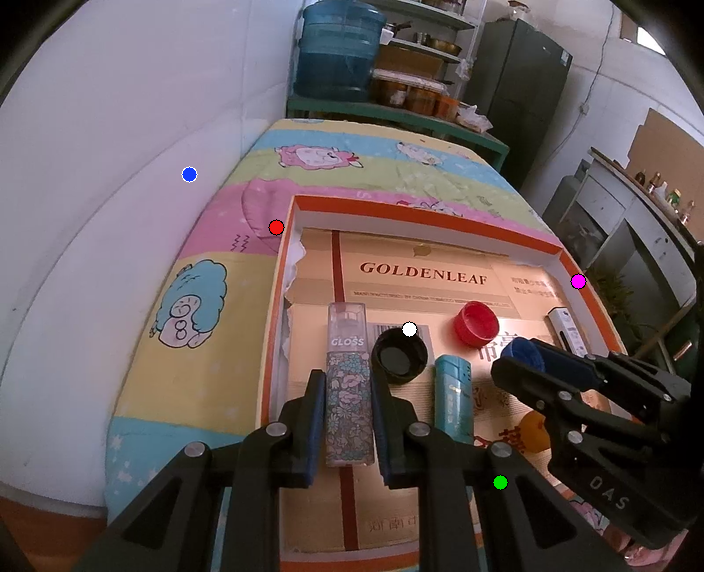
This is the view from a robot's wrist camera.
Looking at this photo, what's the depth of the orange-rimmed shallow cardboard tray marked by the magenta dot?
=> 8.4 inches
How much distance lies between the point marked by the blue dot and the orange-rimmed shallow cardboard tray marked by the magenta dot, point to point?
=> 16.0 inches
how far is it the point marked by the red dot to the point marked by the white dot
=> 5.5 inches
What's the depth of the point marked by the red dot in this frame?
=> 8.6 inches
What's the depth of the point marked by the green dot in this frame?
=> 2.0 inches
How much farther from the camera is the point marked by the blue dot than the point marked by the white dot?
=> 1.2 inches
